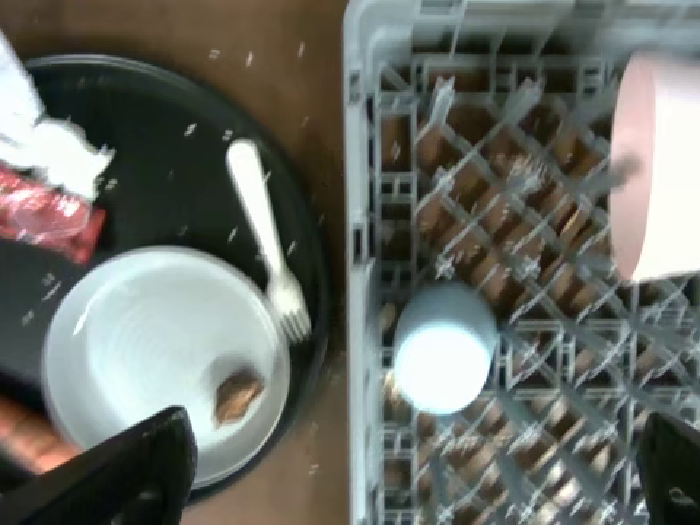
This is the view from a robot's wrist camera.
If the red snack wrapper were knocked straight sideways toward the farther of the photo's left and right edges, which edge would it head for, left or right?
Right
Which side of the frame should the arm head for if it wants to touch the red snack wrapper: right or left?
Left
